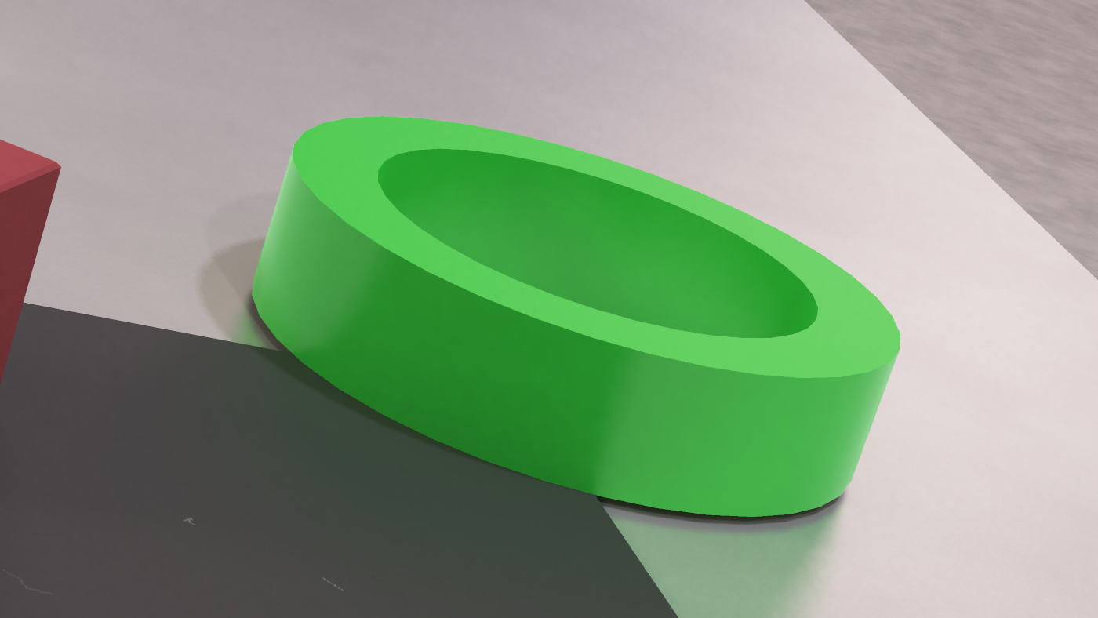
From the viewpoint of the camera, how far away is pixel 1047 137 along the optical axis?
388.7cm

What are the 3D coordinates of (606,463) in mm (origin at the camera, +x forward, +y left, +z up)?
(502, -9, -23)

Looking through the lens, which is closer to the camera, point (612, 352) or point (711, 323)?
point (612, 352)

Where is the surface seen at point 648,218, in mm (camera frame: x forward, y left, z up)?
(582, -18, 16)

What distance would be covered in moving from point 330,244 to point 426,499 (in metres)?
0.053

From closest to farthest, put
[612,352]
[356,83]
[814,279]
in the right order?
[612,352]
[814,279]
[356,83]

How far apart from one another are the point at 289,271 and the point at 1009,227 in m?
0.269

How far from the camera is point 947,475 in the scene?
0.570m

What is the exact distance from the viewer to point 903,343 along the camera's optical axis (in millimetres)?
637

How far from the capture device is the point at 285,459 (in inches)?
18.82

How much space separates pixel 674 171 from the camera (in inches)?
27.75

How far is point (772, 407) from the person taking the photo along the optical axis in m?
0.508

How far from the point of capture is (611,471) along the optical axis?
1.649 ft

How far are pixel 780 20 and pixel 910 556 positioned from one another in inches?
14.95

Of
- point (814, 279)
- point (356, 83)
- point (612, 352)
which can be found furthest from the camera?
point (356, 83)

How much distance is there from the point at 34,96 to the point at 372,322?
13.1 centimetres

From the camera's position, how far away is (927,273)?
0.691 meters

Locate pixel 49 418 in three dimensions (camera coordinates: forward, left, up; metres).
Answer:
(0.465, 0.070, -0.015)

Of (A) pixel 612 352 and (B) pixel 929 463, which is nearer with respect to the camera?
(A) pixel 612 352

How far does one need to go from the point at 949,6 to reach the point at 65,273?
401.9cm

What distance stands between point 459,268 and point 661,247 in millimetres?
83

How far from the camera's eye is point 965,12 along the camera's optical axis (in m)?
4.471

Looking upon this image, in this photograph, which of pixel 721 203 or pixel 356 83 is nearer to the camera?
pixel 721 203
